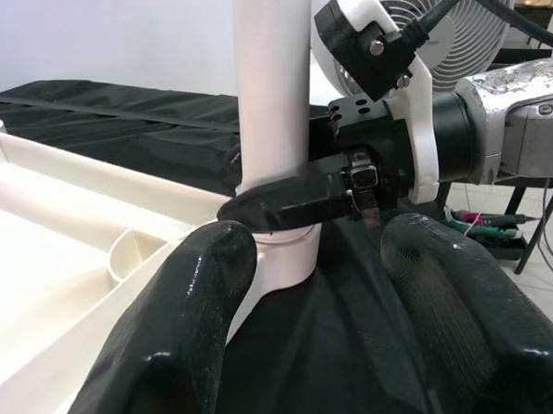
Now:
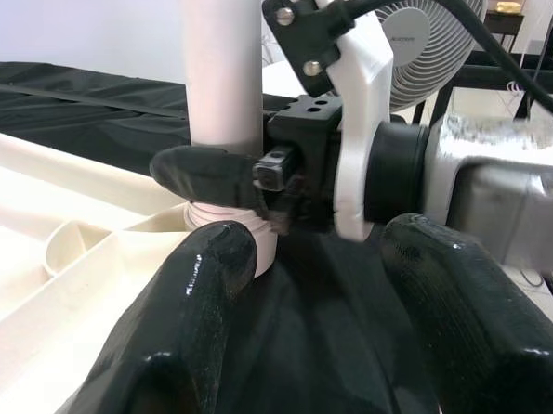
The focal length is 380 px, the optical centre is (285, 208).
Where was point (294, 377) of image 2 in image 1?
[331, 377]
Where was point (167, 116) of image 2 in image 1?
[199, 127]
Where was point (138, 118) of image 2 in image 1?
[172, 130]
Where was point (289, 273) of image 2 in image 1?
[323, 278]
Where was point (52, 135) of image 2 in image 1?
[95, 149]
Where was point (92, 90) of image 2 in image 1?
[128, 104]
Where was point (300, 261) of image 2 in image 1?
[333, 266]
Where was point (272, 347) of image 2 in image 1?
[309, 349]
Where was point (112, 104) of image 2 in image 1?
[148, 117]
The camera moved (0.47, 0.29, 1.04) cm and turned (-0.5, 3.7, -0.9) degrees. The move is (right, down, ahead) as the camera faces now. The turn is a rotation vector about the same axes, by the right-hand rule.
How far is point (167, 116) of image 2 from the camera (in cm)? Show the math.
In image 1: (199, 127)
Lens distortion: small
Without the rotation = (199, 127) rotated by (0.5, -3.7, 0.9) degrees = (174, 121)
Parallax in x = 174 - 167 = 7 px, too small to triangulate
Estimated depth: about 37.1 cm
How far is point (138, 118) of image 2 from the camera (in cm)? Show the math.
In image 1: (172, 130)
Lens distortion: small
Without the rotation = (172, 130) rotated by (0.5, -3.7, 0.9) degrees = (146, 123)
Parallax in x = 146 - 138 = 8 px, too small to triangulate
Estimated depth: about 36.0 cm
